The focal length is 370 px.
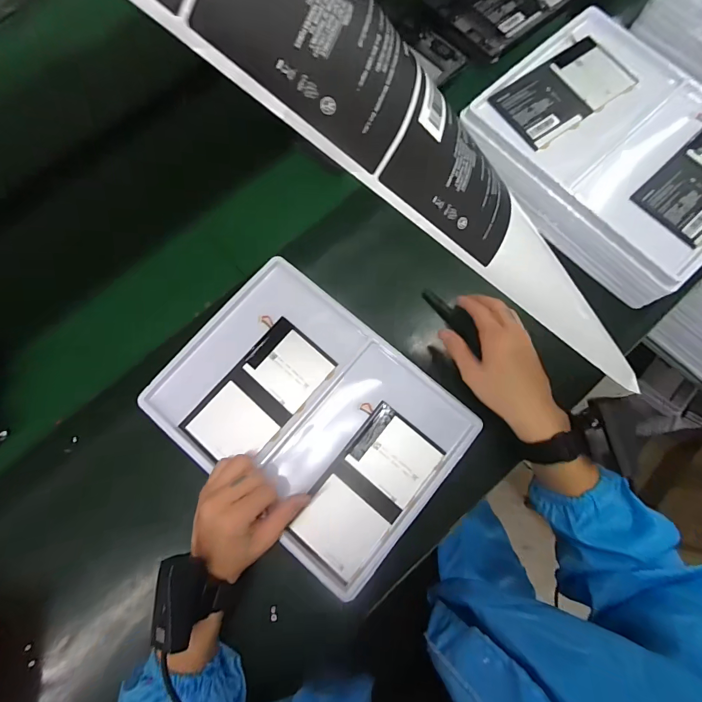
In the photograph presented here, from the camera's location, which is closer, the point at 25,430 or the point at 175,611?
the point at 175,611

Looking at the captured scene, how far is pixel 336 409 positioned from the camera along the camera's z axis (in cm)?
42.8

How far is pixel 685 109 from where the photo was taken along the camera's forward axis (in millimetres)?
460

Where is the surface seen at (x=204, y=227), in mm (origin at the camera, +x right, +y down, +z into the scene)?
(-187, -158, 476)

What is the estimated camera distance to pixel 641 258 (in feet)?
1.36

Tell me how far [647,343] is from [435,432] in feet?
1.83

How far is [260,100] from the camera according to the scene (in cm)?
13.4

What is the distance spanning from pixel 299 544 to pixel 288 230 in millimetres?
398

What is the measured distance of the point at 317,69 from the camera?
0.14 m

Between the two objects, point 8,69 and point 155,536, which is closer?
point 155,536

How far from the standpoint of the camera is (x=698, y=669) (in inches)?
8.95

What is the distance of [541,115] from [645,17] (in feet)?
0.67

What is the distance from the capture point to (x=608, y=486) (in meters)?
0.36

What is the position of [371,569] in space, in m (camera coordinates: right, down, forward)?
(0.022, 0.231, 0.393)

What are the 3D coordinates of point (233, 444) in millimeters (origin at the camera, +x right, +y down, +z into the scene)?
(-132, 105, 418)

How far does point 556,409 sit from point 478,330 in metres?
0.11

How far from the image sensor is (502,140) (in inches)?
17.93

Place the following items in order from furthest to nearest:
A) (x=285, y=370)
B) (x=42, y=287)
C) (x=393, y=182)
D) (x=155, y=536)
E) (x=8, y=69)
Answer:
(x=42, y=287)
(x=8, y=69)
(x=155, y=536)
(x=285, y=370)
(x=393, y=182)

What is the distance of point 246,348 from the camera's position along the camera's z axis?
444 millimetres

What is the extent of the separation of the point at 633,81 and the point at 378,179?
0.53 metres

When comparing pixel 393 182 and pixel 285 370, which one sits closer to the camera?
pixel 393 182

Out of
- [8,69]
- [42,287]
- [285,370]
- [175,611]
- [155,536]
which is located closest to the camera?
[175,611]

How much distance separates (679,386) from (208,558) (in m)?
0.98
